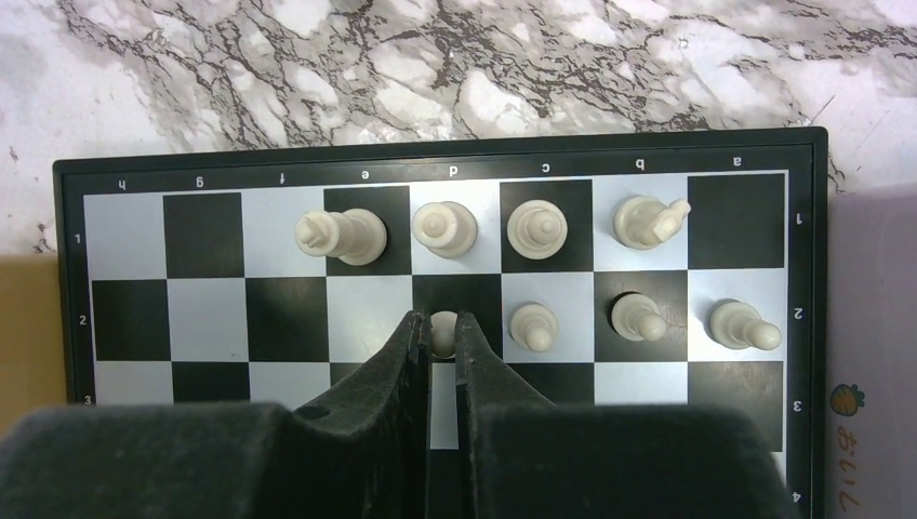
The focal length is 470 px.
**Question:** How much is the width of the cream-white pawn @ (740, 330)?
**Answer:** 14 mm.

**Question:** The cream-white pawn @ (740, 330) from the board @ (211, 316), distance?
1. 102 mm
2. 185 mm
3. 56 mm
**Answer:** 2.

